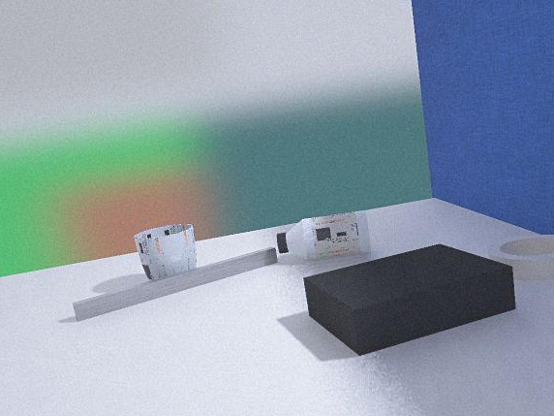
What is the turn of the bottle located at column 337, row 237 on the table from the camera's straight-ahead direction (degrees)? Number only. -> 84
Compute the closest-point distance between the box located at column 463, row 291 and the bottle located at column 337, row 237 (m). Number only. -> 0.16
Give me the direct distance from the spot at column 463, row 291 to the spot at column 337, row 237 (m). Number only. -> 0.31
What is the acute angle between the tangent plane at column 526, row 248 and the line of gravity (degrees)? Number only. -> 0
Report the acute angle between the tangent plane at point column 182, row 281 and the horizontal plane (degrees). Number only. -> 90
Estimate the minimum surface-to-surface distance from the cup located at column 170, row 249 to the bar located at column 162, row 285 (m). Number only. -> 0.01
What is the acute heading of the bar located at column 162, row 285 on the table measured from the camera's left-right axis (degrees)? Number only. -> 28
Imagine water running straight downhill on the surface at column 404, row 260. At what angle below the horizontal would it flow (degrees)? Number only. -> 0
